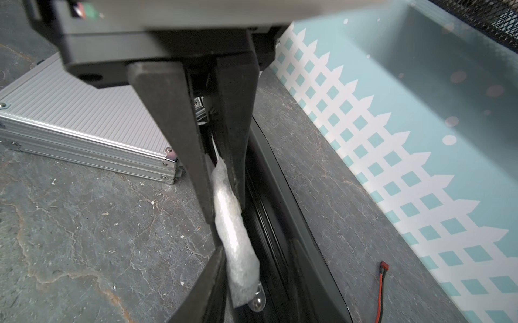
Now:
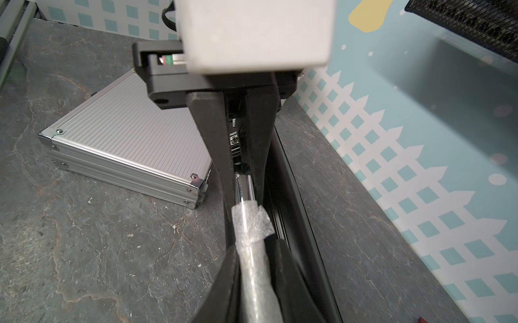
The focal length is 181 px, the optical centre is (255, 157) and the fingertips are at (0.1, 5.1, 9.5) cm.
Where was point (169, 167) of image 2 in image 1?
[141, 141]
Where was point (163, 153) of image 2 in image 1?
[133, 125]
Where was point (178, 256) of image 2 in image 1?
[159, 230]
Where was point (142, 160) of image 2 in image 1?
[109, 134]
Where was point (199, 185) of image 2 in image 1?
[175, 158]
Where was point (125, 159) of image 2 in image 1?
[89, 134]
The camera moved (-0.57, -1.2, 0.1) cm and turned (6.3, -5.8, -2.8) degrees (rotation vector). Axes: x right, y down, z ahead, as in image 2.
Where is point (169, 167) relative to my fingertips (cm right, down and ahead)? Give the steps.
In image 1: (141, 141)
Lens distortion: small, but non-square pixels can throw off triangulation
Depth: about 26.0 cm
Right of the camera: about -12.2 cm
Down from the camera: about 1.4 cm
Offset = (right, down, depth) - fingertips = (-12.2, 1.4, 26.0) - (0.1, 5.1, 9.5) = (-12.3, -3.7, 16.5) cm
Is that point where the fingertips would close? no
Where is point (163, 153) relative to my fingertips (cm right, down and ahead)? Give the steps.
In image 1: (133, 125)
Lens distortion: small, but non-square pixels can throw off triangulation
Depth: about 27.1 cm
Right of the camera = (x - centre x) * depth / focal length = (163 - 255) * 27.1 / 181 = -13.8 cm
Down from the camera = (y - centre y) * depth / focal length = (153 - 157) * 27.1 / 181 = -0.6 cm
Offset = (right, down, depth) - fingertips = (-13.8, -0.6, 27.1) - (0.1, 5.1, 9.5) = (-13.9, -5.7, 17.6) cm
Is that point where the fingertips would close? no
